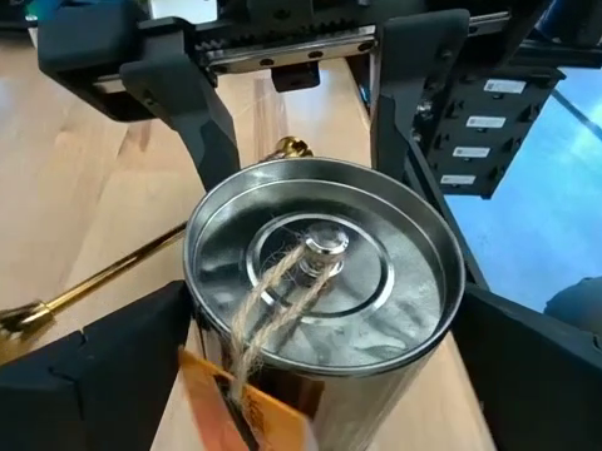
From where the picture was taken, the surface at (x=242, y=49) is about 16.0cm away.
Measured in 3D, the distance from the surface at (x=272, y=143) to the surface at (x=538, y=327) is 23.6cm.
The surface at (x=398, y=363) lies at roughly 8.3cm from the camera.
